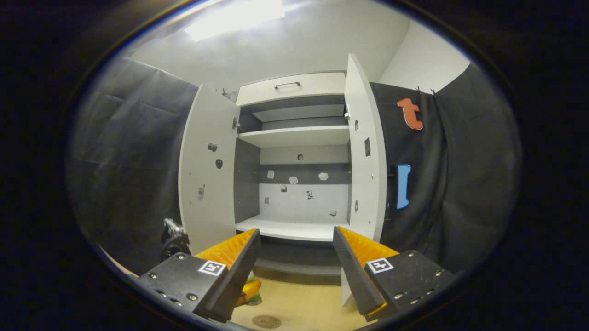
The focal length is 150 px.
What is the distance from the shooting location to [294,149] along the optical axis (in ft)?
2.684

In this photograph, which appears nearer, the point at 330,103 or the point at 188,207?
the point at 188,207

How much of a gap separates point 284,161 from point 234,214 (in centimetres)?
42.7

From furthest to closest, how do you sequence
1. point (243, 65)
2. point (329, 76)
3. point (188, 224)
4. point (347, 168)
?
point (243, 65)
point (347, 168)
point (329, 76)
point (188, 224)

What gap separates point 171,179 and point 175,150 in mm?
202

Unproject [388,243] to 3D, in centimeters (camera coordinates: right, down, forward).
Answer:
(65.5, 59.6, 76.2)

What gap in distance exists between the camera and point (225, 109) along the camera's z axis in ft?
1.605

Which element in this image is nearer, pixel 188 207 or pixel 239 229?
pixel 188 207

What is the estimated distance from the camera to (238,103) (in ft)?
1.960

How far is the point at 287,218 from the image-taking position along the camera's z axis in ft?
2.626

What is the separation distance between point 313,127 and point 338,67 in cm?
205.7

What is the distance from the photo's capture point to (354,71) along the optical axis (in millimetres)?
273

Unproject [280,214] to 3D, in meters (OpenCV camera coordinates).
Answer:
(-0.087, 0.300, 0.826)

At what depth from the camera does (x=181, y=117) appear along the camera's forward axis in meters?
0.683

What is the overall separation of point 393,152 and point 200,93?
1023mm

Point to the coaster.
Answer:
(266, 321)

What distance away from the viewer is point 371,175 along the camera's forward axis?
0.862 ft

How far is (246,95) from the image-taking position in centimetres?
59.6
